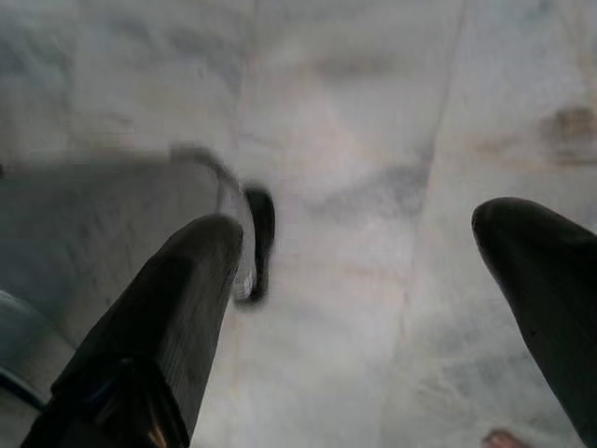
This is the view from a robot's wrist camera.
Q1. What is the distance between the camera and point x=372, y=120? Tell me briefly.
A1. Point x=372, y=120 sits about 60.7 cm away.

Q2. Compute the depth of point x=440, y=120 in camera coordinates. Tell me briefly.
A2. About 60.4 cm from the camera.

Q3. does point x=273, y=155 sit further than 48 cm away from the lens
Yes or no?
A3. yes

